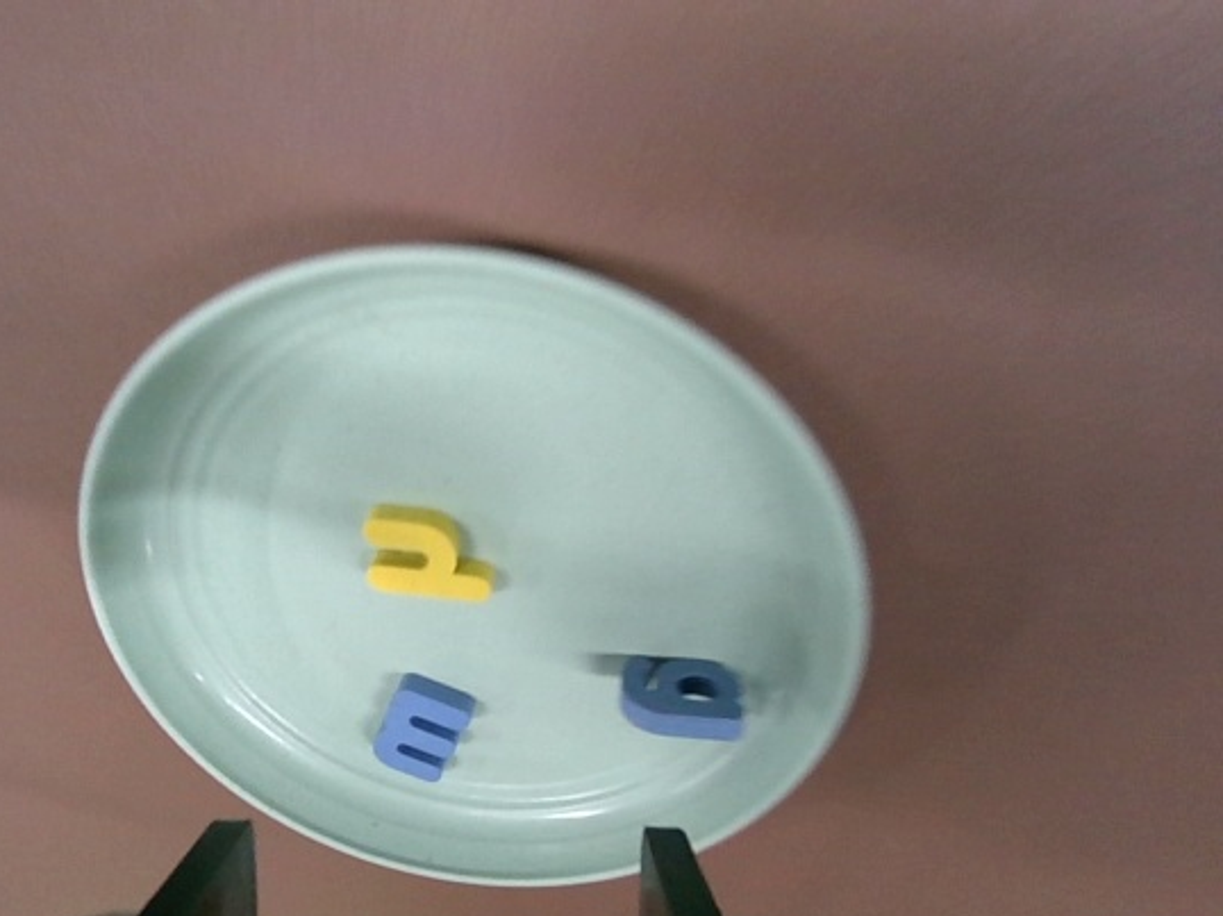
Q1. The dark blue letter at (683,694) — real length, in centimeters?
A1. 3.2 cm

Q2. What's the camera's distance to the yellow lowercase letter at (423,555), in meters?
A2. 0.237 m

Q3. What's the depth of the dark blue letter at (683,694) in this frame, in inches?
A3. 9.7 in

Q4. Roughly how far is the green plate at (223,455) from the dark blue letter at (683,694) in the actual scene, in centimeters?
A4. 14.0 cm

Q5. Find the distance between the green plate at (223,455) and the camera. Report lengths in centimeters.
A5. 22.8 cm

